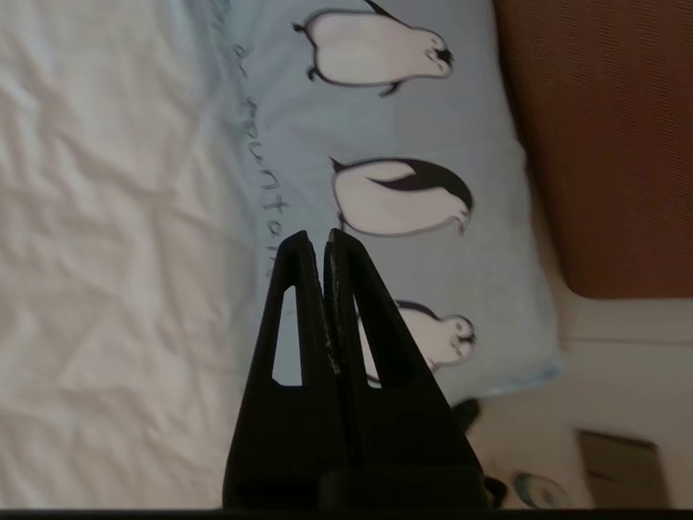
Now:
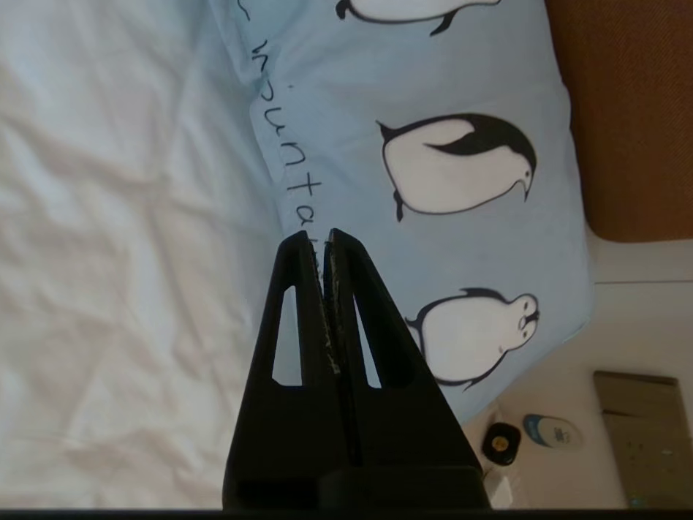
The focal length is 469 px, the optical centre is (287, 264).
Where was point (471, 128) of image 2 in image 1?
[410, 170]
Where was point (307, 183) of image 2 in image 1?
[277, 203]
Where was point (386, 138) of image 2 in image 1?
[336, 171]
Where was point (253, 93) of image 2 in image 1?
[244, 132]
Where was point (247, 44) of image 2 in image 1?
[242, 95]
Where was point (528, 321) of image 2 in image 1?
[461, 341]
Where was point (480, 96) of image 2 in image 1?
[422, 146]
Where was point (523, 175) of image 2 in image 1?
[459, 213]
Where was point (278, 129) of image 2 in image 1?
[259, 160]
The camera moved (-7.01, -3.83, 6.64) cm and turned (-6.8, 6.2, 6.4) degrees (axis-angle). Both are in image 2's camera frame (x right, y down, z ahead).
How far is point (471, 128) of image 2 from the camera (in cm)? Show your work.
In image 1: (410, 170)
Lens distortion: small
Without the rotation = (410, 170) rotated by (6.8, -6.2, -6.4) degrees = (346, 103)
Parallax in x = 346 - 471 = -125 px
Pixels from centre = 346 - 287 = 59 px
Depth = (focal length * move right - pixels from centre * move ahead) / parallax = (469 * (-7.01) - 59 * 6.64) / (-125) = (-3287.69 - 391.76) / (-125) = -3679.45 / (-125) = 29.4 cm
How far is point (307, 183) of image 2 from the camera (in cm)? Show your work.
In image 1: (277, 203)
Lens distortion: small
Without the rotation = (277, 203) rotated by (6.8, -6.2, -6.4) degrees = (215, 149)
Parallax in x = 215 - 307 = -92 px
Pixels from centre = 215 - 287 = -72 px
Depth = (focal length * move right - pixels from centre * move ahead) / parallax = (469 * (-7.01) - (-72) * 6.64) / (-92) = (-3287.69 - (-478.08)) / (-92) = -2809.61 / (-92) = 30.5 cm
